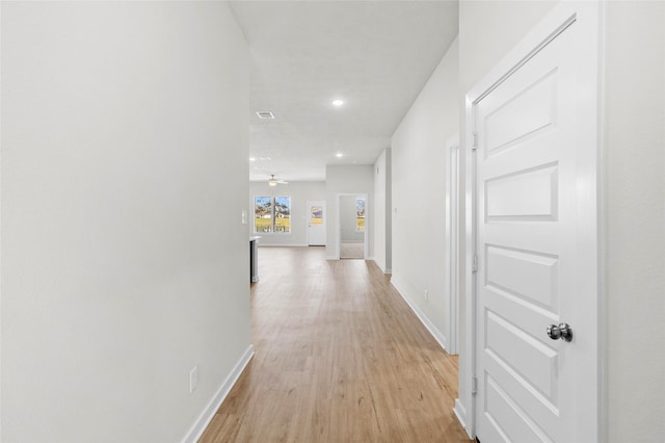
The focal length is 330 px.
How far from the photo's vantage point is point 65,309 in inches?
39.3

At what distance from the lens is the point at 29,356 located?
34.7 inches

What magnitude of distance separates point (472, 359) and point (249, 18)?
295cm

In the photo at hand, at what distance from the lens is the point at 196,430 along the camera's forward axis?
6.19 ft

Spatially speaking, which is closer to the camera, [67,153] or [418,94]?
[67,153]

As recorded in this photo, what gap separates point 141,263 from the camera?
138 cm

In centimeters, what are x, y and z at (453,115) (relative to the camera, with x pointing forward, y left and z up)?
(303, -112, 98)

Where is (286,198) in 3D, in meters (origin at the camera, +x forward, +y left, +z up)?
(14.40, 2.04, 1.03)

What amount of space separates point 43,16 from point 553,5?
5.61 ft

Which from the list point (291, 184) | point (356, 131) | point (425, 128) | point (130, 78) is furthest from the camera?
point (291, 184)

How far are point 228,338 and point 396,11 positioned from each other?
2.81 metres

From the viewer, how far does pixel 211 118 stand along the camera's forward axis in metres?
2.13

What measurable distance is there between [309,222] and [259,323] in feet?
34.2

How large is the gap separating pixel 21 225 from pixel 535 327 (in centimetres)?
181

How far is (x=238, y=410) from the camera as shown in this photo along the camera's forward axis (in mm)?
2201

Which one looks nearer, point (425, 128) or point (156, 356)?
point (156, 356)

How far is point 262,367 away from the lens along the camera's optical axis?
9.33 feet

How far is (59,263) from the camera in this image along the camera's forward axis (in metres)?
0.98

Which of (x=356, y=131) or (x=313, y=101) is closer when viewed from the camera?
(x=313, y=101)

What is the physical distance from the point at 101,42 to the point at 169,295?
1.10 metres

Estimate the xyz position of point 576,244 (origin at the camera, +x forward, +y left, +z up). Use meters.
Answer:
(1.13, -0.84, -0.08)

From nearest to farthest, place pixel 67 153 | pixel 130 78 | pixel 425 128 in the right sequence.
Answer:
1. pixel 67 153
2. pixel 130 78
3. pixel 425 128

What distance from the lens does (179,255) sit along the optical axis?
1712mm
